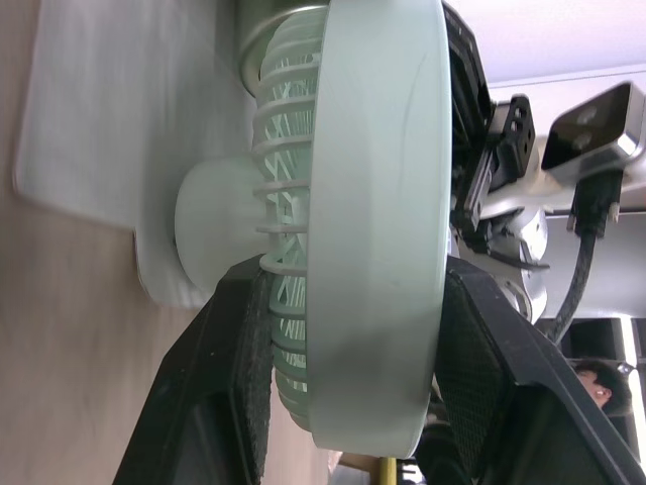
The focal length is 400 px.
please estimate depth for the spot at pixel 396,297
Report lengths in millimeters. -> 68 mm
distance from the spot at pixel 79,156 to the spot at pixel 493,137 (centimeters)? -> 18 cm
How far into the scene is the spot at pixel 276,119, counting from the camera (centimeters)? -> 8 cm
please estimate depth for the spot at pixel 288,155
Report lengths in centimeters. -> 8 cm
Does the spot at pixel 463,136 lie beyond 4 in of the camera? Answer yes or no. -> Yes
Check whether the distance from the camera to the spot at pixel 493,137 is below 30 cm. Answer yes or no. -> Yes
